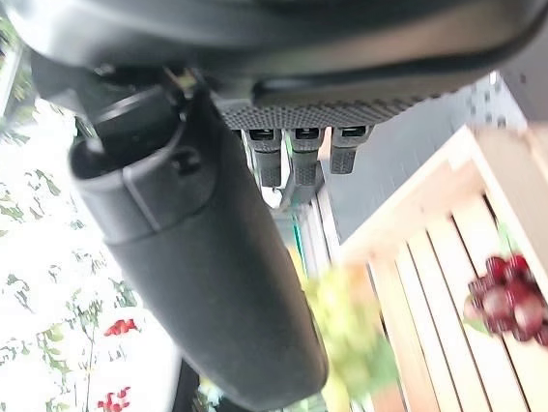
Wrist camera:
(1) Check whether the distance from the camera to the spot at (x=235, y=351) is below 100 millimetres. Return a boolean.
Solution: true
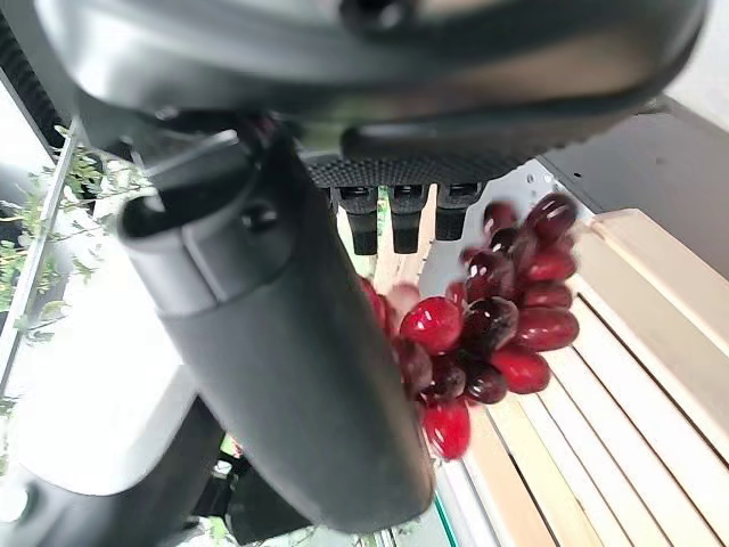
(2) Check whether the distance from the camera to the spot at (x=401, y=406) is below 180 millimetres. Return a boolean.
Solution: true
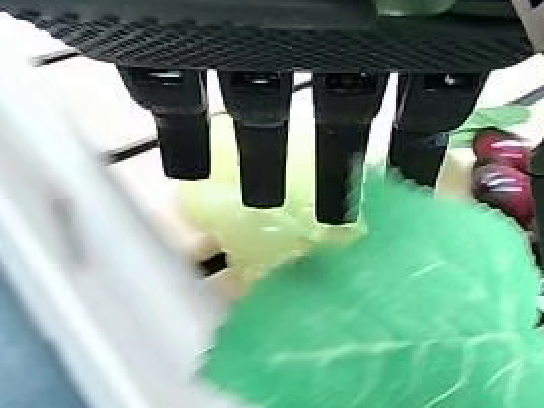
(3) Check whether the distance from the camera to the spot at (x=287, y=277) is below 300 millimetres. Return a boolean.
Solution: true
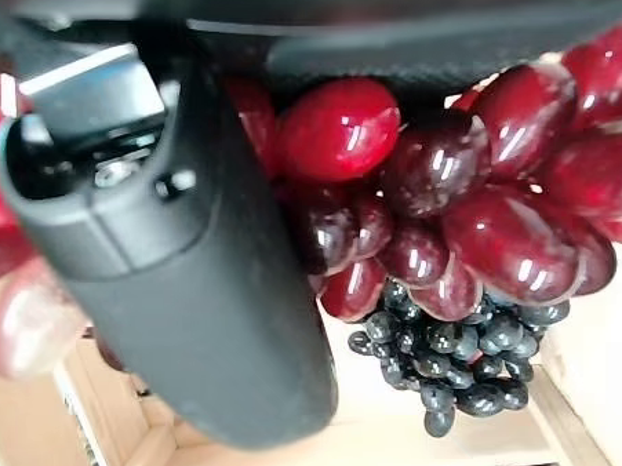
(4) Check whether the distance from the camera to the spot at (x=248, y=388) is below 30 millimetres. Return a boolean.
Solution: false
